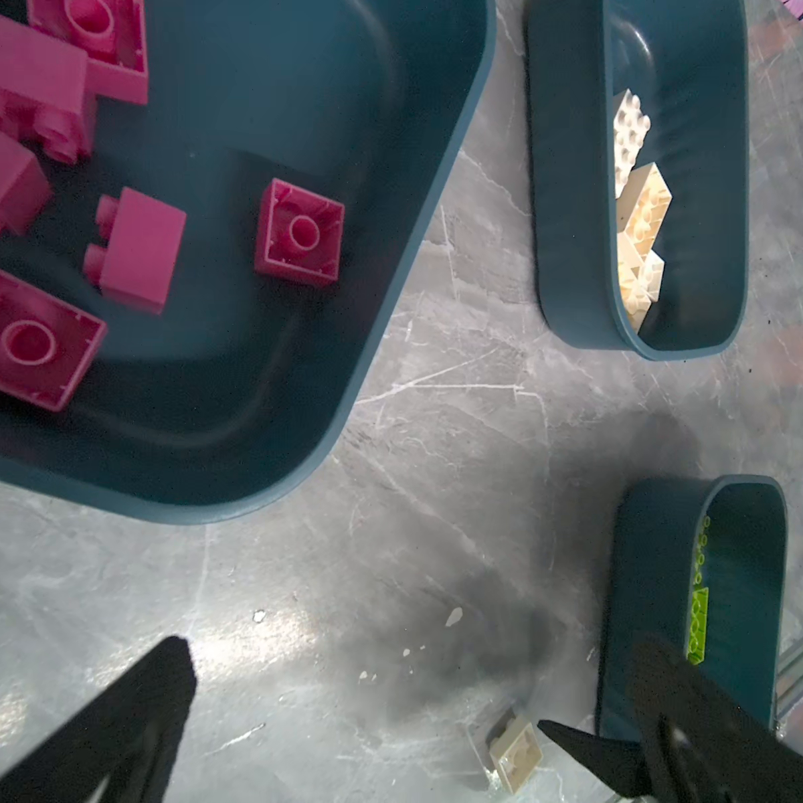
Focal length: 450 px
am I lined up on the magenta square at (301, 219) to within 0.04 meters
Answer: No.
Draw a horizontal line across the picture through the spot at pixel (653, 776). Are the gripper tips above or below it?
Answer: Above.
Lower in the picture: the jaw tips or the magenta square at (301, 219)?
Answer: The jaw tips.
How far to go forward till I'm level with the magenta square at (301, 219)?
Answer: 14.1 centimeters.
